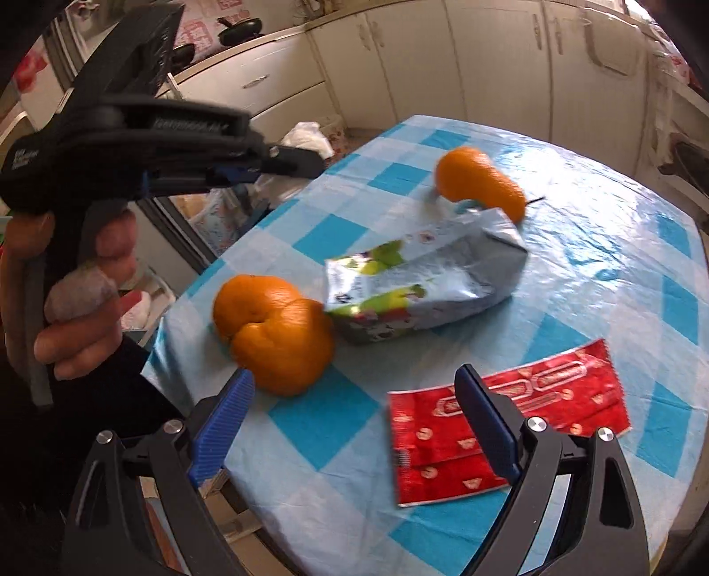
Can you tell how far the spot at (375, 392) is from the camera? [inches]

6.3

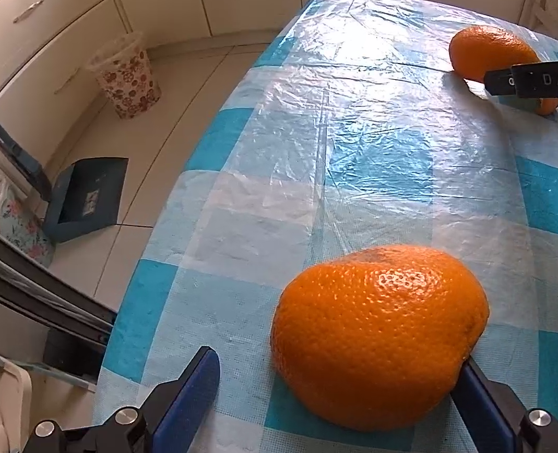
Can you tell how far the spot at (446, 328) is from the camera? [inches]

3.3

